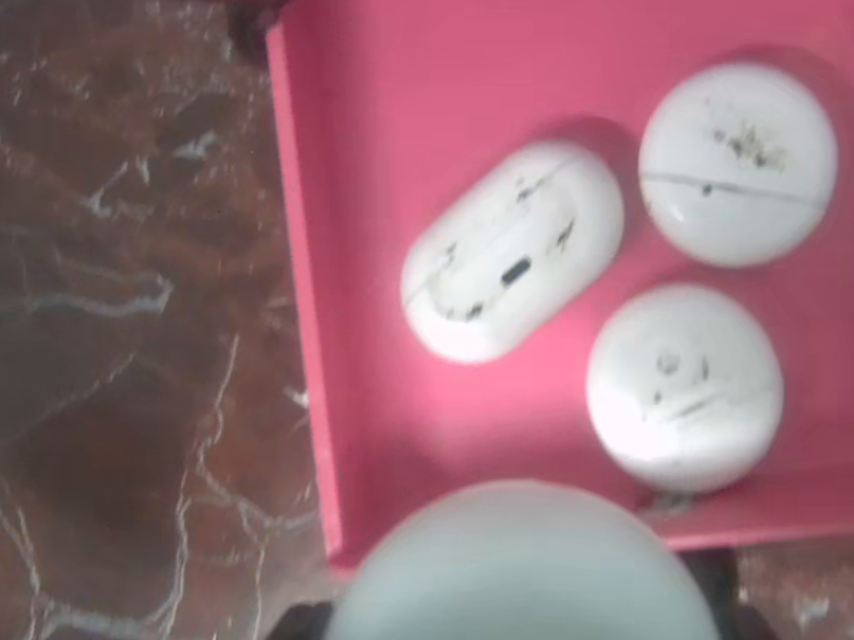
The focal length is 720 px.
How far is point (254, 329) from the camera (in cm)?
24.0
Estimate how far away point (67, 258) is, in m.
0.260
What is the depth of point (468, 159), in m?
0.217
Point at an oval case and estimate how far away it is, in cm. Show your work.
Position in the image: (510, 250)
Edges: (415, 335), (606, 170)
Span in the image = sqrt((606 - 415)^2 + (335 - 170)^2) = 252 px
Real span ≈ 6.5 cm
Depth = focal length * real span / span in the image = 720 * 6.5 / 252 = 18.6 cm
